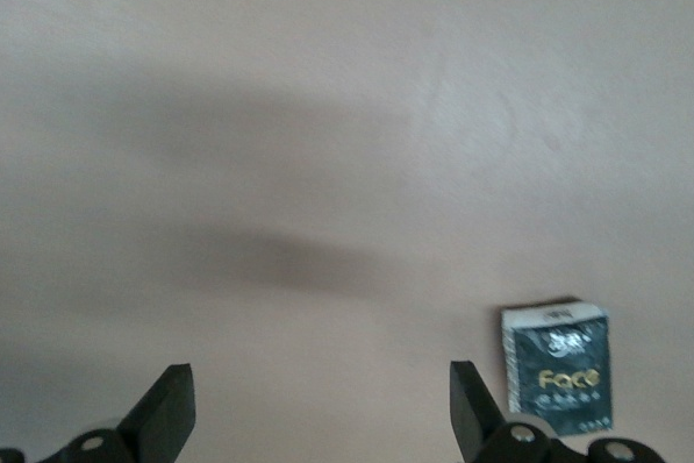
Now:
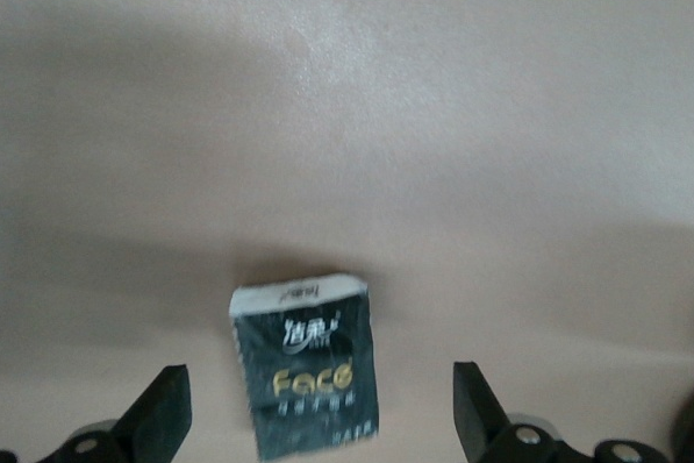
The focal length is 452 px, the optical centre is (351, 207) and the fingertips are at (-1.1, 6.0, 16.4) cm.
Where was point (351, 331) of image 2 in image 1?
[598, 344]
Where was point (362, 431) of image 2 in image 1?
[602, 423]
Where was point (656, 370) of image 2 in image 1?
out of view
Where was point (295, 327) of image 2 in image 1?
[558, 338]
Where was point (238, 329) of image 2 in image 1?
[515, 338]
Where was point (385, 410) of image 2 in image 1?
[620, 406]
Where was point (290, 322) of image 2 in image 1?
[553, 335]
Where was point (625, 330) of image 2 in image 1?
out of view
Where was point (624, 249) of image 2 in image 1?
out of view
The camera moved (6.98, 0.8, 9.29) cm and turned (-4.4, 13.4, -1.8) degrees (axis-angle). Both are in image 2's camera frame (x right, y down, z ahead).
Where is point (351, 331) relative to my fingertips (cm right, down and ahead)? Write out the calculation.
Match in image 1: (598, 344)
Lens distortion: small
Corrected for the turn = (598, 344) rotated by (4.4, -13.4, 1.8) degrees = (468, 302)
Shift in x = 468 - 351 = 117 px
Pixels from centre = 468 - 351 = 117 px
Depth = (focal length * move right - pixels from centre * move ahead) / shift = (452 * 6.98 - 117 * 9.29) / 117 = (3154.96 - 1086.93) / 117 = 2068.03 / 117 = 17.7 cm
Right of the camera = (x - centre x) * depth / focal length = (351 - 351) * 17.7 / 452 = 0.0 cm
Down from the camera = (y - centre y) * depth / focal length = (331 - 207) * 17.7 / 452 = 4.9 cm
From the fingertips = (right, down, depth) - fingertips = (0.0, 4.9, 17.7) - (-1.1, 6.0, 16.4) = (1.1, -1.1, 1.3) cm
Between the fingers? maybe
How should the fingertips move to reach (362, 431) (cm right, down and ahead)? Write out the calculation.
Match in image 1: (602, 423)
Lens distortion: small
Corrected for the turn = (602, 423) rotated by (4.4, -13.4, 1.8) degrees = (467, 370)
Shift in x = 467 - 362 = 105 px
Pixels from centre = 467 - 351 = 116 px
Depth = (focal length * move right - pixels from centre * move ahead) / shift = (452 * 6.98 - 116 * 9.29) / 105 = (3154.96 - 1077.64) / 105 = 2077.32 / 105 = 19.8 cm
Right of the camera = (x - centre x) * depth / focal length = (362 - 351) * 19.8 / 452 = 0.5 cm
Down from the camera = (y - centre y) * depth / focal length = (431 - 207) * 19.8 / 452 = 9.8 cm
From the fingertips = (right, down, depth) - fingertips = (0.5, 9.8, 19.8) - (-1.1, 6.0, 16.4) = (1.6, 3.8, 3.4) cm
Between the fingers? no
